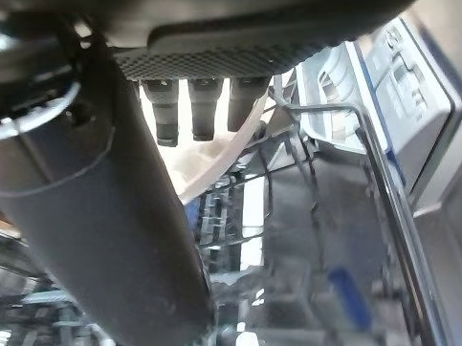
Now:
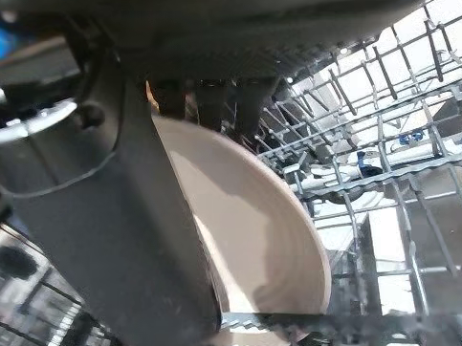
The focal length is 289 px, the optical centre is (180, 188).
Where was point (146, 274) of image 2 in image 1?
on the gripper
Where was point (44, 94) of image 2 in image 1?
on the gripper
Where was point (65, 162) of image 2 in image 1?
on the gripper
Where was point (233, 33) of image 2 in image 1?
on the gripper
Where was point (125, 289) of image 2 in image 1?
on the gripper
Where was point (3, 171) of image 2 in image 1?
on the gripper
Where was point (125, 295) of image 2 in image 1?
on the gripper
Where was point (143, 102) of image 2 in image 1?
on the gripper
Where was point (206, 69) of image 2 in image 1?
on the gripper
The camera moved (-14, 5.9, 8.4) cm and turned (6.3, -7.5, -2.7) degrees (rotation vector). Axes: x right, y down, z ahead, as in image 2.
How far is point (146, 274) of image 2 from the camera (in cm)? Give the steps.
Same point in image 1: it moves with the camera, so can't triangulate
Estimated depth ~ 6.0 cm
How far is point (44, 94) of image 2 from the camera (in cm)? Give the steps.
Same point in image 1: it moves with the camera, so can't triangulate
Estimated depth ~ 3.6 cm
